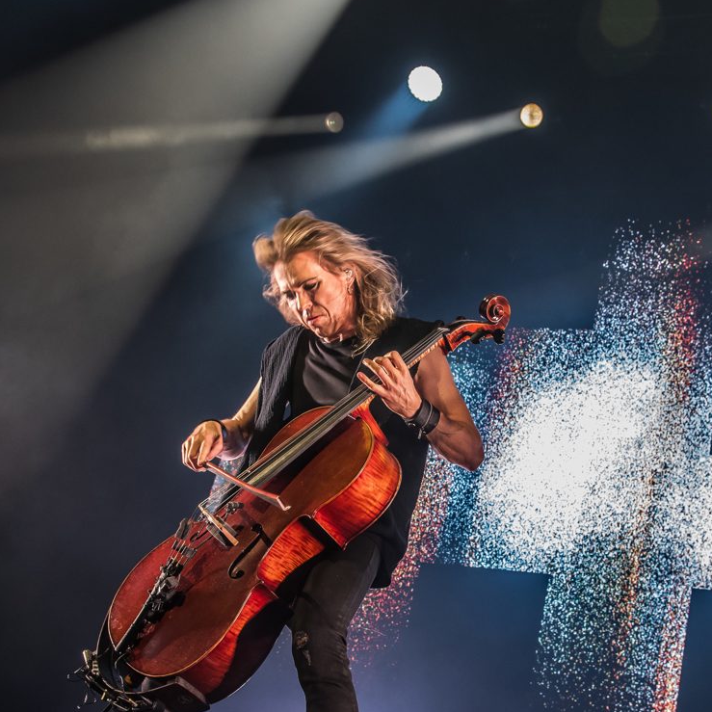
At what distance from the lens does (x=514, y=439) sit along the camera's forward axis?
3907 millimetres

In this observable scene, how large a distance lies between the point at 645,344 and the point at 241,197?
2.41 m

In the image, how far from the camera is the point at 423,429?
273 cm

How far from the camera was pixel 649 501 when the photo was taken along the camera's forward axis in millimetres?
3559

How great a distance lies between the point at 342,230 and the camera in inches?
130

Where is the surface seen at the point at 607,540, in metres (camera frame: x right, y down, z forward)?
(1.08, 0.79, 3.60)

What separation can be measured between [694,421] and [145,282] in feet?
9.82

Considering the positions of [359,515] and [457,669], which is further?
[457,669]

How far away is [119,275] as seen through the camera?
4.80m

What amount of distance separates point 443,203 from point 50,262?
220cm

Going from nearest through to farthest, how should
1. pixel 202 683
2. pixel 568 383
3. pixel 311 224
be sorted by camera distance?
1. pixel 202 683
2. pixel 311 224
3. pixel 568 383

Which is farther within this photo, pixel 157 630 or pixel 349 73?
pixel 349 73

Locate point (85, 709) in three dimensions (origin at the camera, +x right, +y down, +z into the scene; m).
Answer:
(-1.37, 1.79, 4.25)

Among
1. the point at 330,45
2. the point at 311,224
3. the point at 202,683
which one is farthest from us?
the point at 330,45

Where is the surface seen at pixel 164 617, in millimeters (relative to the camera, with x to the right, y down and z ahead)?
(-558, 760, 2448)

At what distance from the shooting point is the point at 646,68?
4022 millimetres

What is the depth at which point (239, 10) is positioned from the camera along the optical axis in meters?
4.64

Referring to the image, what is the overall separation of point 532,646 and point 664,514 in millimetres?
804

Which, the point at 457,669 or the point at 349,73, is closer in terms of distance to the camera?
the point at 457,669

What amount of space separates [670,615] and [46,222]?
3.76 meters

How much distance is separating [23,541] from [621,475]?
3.09 meters

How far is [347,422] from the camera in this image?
2.64 meters

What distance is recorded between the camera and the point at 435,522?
397 cm
